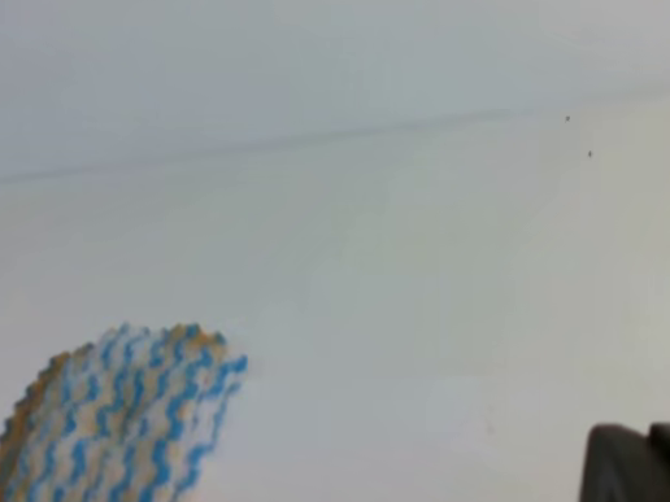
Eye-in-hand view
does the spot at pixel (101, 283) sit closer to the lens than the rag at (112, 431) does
no
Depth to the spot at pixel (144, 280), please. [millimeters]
443 millimeters
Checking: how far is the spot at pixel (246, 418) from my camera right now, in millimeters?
347 millimeters
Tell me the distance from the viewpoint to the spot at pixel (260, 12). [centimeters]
50.9 centimeters
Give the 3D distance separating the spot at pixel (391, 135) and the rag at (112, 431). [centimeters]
31.5 centimeters
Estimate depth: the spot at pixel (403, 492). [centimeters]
30.9 centimeters
